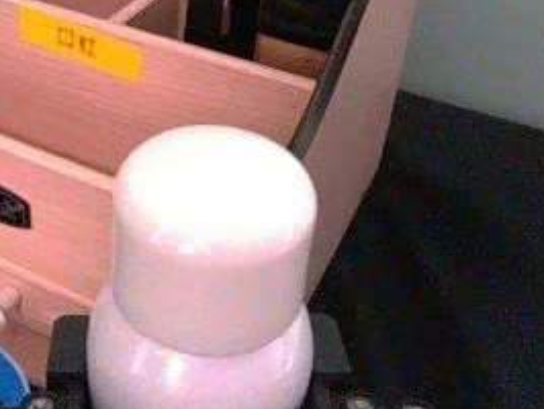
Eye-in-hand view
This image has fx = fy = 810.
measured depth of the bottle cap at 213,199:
4.7 inches
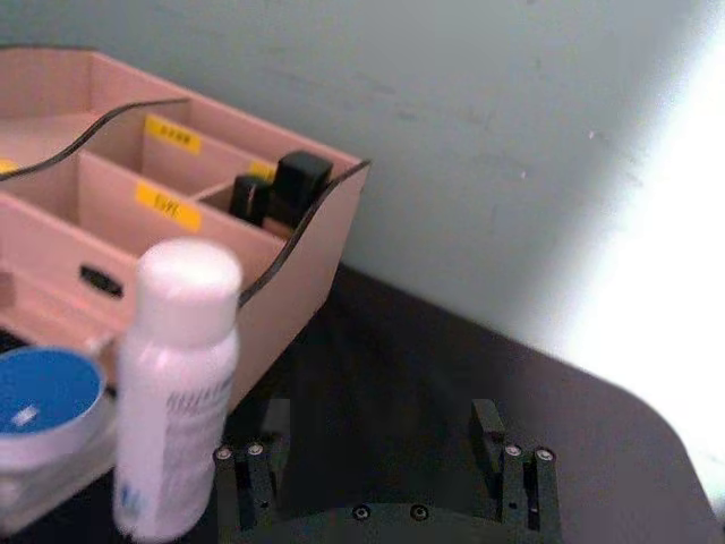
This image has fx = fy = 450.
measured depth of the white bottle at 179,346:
6.1 inches
